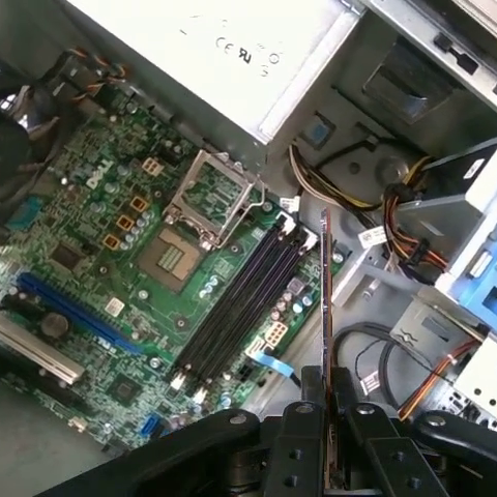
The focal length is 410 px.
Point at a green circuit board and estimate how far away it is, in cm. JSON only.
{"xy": [86, 227], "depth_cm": 32.4}
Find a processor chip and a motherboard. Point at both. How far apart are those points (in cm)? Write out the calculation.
Processor chip: pixel (169, 258), depth: about 33.0 cm
Motherboard: pixel (150, 285), depth: about 33.1 cm
Difference across the image: about 2.7 cm
Depth difference = 33.1 - 33.0 = 0.1 cm
Total distance = sqrt(difference across the image^2 + depth difference^2) = sqrt(2.7^2 + 0.1^2) = 2.7 cm
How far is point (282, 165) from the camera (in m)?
0.34
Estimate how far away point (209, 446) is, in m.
0.10
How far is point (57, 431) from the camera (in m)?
0.32
